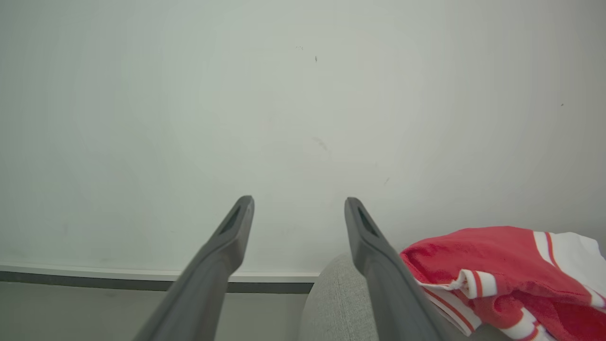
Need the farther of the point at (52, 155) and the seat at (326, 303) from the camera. the point at (52, 155)
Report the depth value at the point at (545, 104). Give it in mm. 463 mm
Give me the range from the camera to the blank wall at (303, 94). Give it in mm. 449 mm
